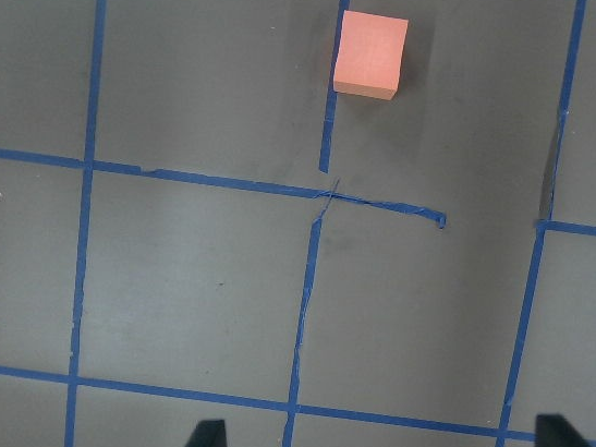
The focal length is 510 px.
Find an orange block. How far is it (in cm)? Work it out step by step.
Location: (367, 64)
Endpoints: (363, 95), (376, 16)
Size in pixels = √((376 − 363)² + (95 − 16)²) = 80 px
Physical size ≈ 7.3 cm
Distance = focal length × physical size / size in pixels = 510 × 7.3 / 80 = 46.5 cm
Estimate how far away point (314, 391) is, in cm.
56.8
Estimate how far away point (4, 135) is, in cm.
53.0
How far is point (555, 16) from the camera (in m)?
0.513
